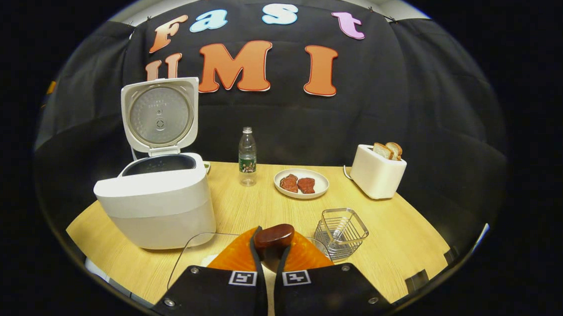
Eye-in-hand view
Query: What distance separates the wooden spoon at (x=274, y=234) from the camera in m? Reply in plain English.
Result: About 0.109 metres.
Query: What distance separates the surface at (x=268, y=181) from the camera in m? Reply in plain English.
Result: About 0.579 metres.
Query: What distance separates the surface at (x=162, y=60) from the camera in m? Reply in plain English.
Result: About 0.524 metres.
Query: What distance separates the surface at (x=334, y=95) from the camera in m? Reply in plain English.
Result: About 0.666 metres.
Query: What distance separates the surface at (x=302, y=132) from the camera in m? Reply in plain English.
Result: About 0.733 metres.
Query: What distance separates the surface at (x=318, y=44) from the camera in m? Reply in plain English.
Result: About 0.564 metres.
